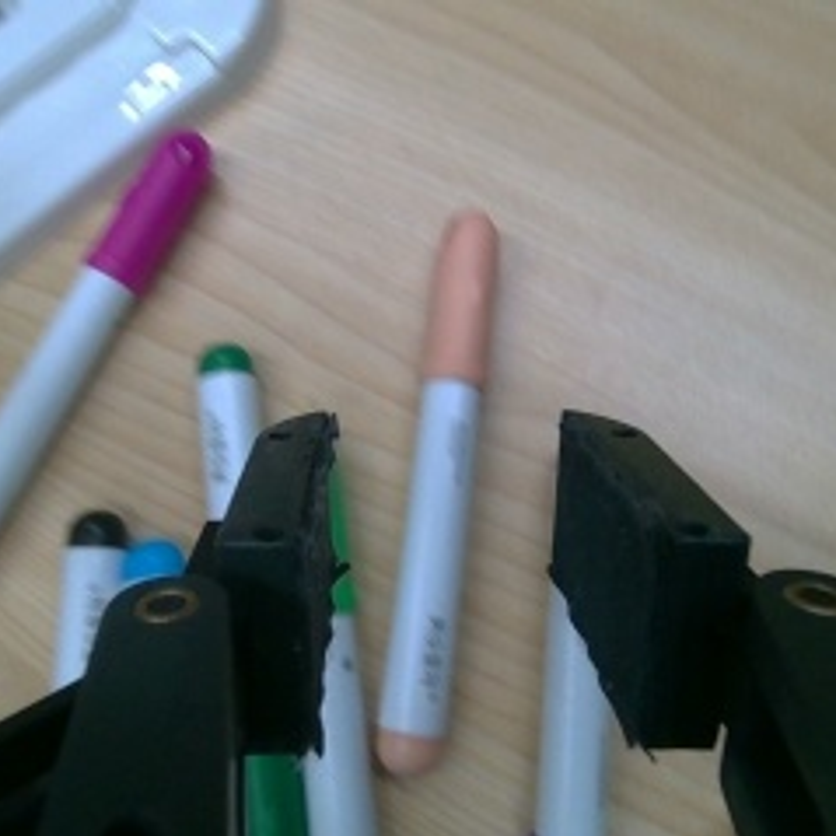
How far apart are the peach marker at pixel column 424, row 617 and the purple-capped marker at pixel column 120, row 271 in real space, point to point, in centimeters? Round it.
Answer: 12 centimeters
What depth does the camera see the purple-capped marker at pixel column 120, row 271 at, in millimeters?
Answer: 198 millimeters
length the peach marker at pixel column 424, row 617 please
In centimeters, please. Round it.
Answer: 14 centimeters
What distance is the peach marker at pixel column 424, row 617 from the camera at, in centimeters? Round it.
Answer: 17 centimeters
